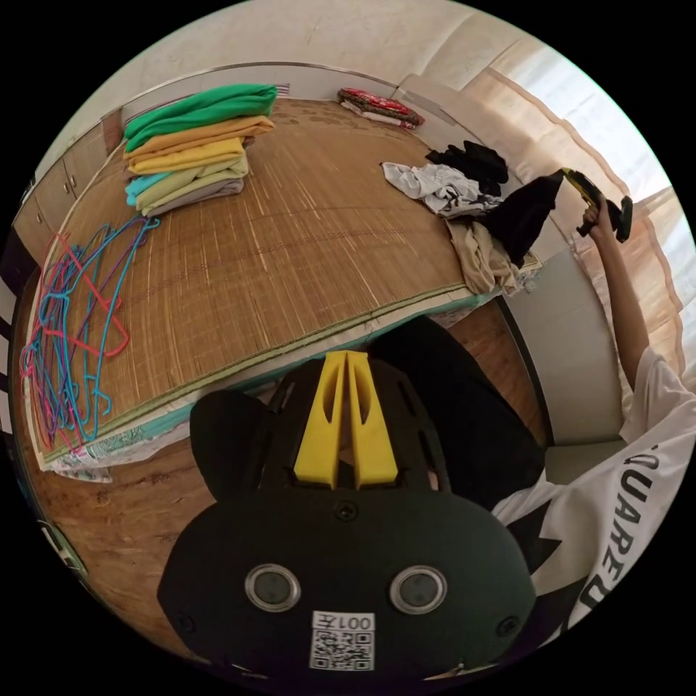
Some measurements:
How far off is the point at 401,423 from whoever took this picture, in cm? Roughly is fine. 8cm
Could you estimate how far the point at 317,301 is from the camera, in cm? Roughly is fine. 30cm
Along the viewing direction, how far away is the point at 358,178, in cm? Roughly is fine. 48cm
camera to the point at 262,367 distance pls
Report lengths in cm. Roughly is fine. 26cm
